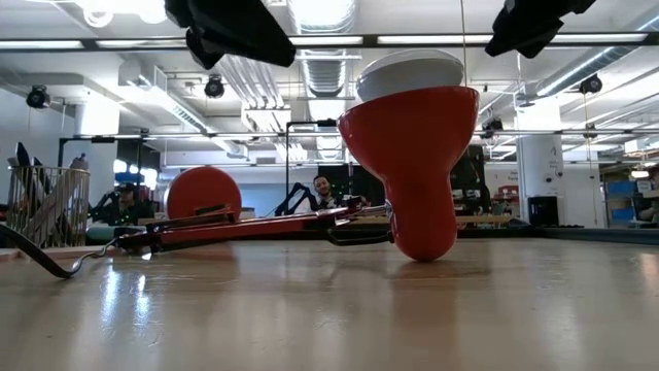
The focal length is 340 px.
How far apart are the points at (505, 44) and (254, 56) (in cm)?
22.7
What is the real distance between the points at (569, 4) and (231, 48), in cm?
28.0
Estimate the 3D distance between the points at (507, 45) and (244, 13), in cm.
23.4
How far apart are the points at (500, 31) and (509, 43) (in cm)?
2.3
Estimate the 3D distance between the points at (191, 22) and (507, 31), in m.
0.269
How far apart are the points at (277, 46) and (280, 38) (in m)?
0.007
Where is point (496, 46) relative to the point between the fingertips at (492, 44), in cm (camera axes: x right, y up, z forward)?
0.7, 0.0, 0.6
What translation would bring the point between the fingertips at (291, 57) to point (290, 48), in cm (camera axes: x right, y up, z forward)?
0.0, 0.3, -0.9
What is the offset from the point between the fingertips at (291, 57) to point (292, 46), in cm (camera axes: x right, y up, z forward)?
0.2, 0.5, -0.9
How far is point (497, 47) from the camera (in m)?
0.310
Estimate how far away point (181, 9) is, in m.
0.274
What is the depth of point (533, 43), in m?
0.385
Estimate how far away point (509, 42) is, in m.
0.309
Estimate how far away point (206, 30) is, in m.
0.273
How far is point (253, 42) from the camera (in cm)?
25.7
